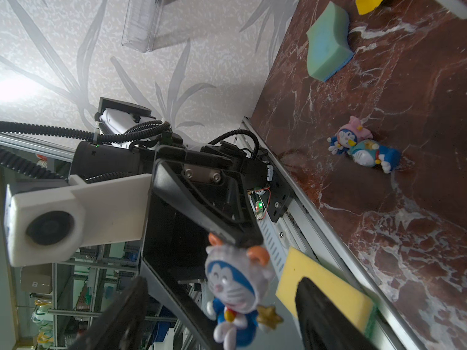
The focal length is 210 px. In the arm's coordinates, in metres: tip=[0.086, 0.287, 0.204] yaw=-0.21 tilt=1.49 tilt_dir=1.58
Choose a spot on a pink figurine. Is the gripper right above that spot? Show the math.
Pink figurine: pixel (346, 137)
Spot straight below the gripper: (231, 288)
Gap right in the image ≈ 0.021 m
Gap up in the image ≈ 0.178 m
Image right, in the arm's axes = (cos(yaw), sin(yaw)) = (cos(-0.21), sin(-0.21)) = (0.978, -0.208)
Image up, in the arm's axes = (-sin(yaw), cos(yaw)) = (0.208, 0.978)
Move = gap right × image right + gap up × image up = 0.021 × (0.978, -0.208) + 0.178 × (0.208, 0.978) = (0.058, 0.170) m
Goal = tip + move = (0.086, 0.287) + (0.058, 0.170) = (0.144, 0.457) m
Length of the move = √(0.058² + 0.170²) = 0.180 m
Lined up (within 0.02 m)? 0.180 ≥ 0.02, so no
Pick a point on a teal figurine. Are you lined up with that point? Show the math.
Teal figurine: pixel (372, 154)
Spot straight below the gripper: (231, 288)
Gap right in the image ≈ 0.030 m
Gap up in the image ≈ 0.138 m
Image right, in the arm's axes = (cos(yaw), sin(yaw)) = (cos(-0.21), sin(-0.21)) = (0.978, -0.208)
Image up, in the arm's axes = (-sin(yaw), cos(yaw)) = (0.208, 0.978)
Move = gap right × image right + gap up × image up = 0.030 × (0.978, -0.208) + 0.138 × (0.208, 0.978) = (0.058, 0.129) m
Goal = tip + move = (0.086, 0.287) + (0.058, 0.129) = (0.144, 0.416) m
Length of the move = √(0.058² + 0.129²) = 0.141 m
Lined up (within 0.02 m)? 0.141 ≥ 0.02, so no
